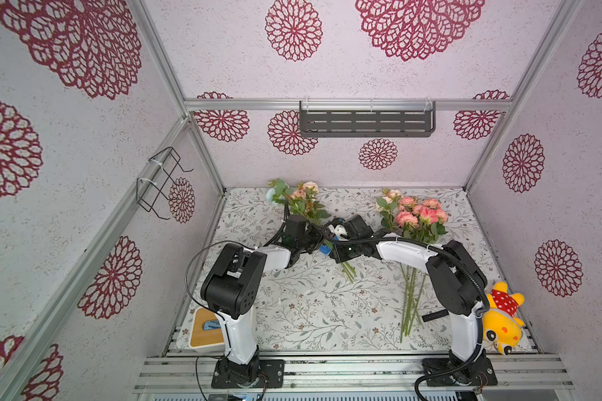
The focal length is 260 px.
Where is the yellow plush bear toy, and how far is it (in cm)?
(504, 324), 78.1 cm
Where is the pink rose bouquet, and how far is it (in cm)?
(407, 214), 106.2 cm
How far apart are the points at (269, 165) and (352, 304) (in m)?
0.70
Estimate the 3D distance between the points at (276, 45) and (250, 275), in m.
0.71
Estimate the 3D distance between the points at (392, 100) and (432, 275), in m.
0.68
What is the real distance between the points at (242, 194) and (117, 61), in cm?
64.1
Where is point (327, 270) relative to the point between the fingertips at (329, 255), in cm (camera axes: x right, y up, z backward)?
-0.6, -6.0, -2.9
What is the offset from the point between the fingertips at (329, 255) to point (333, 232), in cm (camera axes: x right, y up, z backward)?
1.4, 8.5, 5.4
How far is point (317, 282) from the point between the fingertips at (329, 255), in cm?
10.7
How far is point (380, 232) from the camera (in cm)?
73.4
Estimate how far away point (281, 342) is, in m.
0.81
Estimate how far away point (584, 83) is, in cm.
70.3
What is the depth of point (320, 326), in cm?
84.6
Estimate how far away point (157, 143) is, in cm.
83.7
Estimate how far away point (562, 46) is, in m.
0.78
